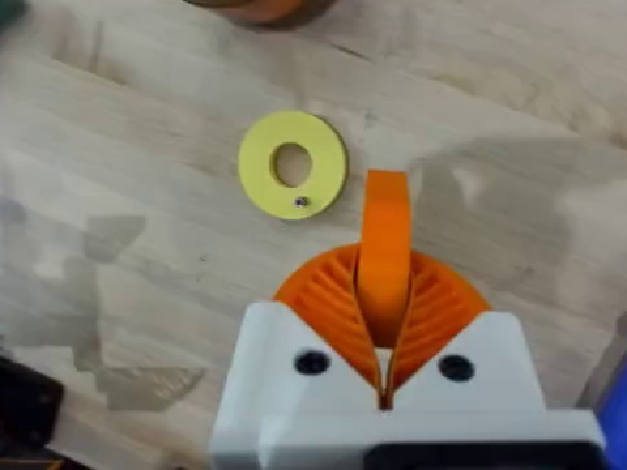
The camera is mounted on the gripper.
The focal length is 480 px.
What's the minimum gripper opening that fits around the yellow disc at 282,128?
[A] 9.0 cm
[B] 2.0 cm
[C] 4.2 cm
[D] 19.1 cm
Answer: A
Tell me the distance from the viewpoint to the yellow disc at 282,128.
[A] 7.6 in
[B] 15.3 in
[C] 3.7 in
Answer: B
